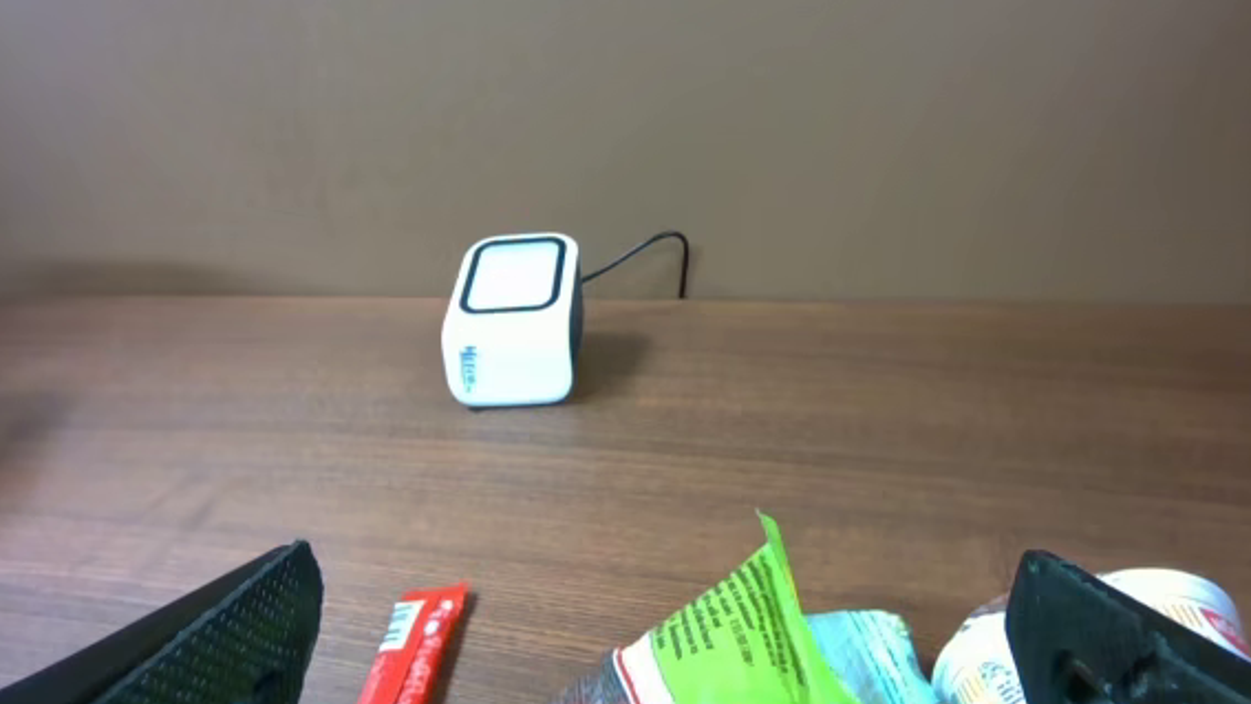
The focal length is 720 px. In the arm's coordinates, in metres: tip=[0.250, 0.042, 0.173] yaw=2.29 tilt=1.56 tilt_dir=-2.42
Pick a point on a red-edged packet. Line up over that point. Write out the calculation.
Red-edged packet: pixel (418, 616)
Spot straight below the gripper: below the picture
Offset right in the picture ~ -0.128 m
Offset up in the picture ~ 0.167 m
Picture right, in the arm's axes = (cos(yaw), sin(yaw)) = (cos(2.29), sin(2.29)) = (-0.659, 0.752)
Picture up, in the arm's axes = (-sin(yaw), cos(yaw)) = (-0.752, -0.659)
Move = offset right * picture right + offset up * picture up = -0.128 * (-0.659, 0.752) + 0.167 * (-0.752, -0.659) = (-0.041, -0.206) m
Target = tip + move = (0.250, 0.042) + (-0.041, -0.206) = (0.209, -0.164) m
Length of the move = sqrt((-0.041)**2 + (-0.206)**2) = 0.210 m
Lined up already (within 0.02 m)? 0.210 >= 0.02, so no
